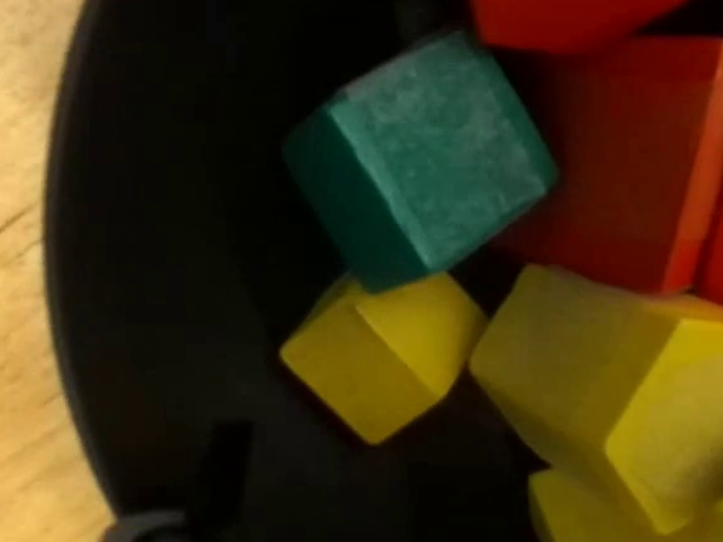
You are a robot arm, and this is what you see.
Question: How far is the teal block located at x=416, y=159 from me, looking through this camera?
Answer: Depth: 15 centimeters.

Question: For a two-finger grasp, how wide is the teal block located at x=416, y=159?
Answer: Maybe 4 centimeters.

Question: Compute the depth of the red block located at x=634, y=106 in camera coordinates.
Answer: Approximately 15 centimeters.

